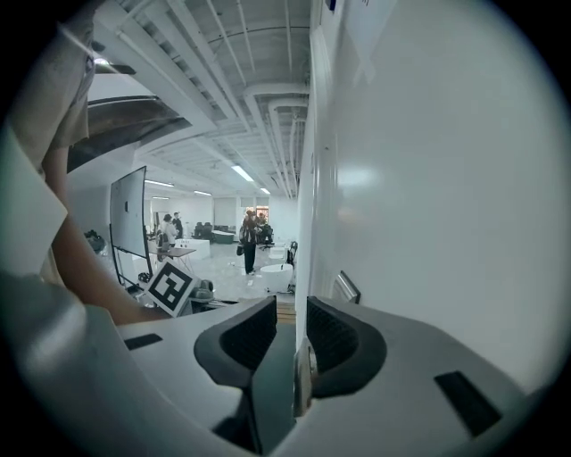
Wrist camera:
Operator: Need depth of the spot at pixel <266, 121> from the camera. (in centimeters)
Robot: I'd say 121.7 cm.
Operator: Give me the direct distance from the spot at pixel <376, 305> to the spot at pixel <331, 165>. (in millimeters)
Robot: Best guess: 261 mm.
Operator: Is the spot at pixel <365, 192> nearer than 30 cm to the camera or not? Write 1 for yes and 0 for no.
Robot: 1
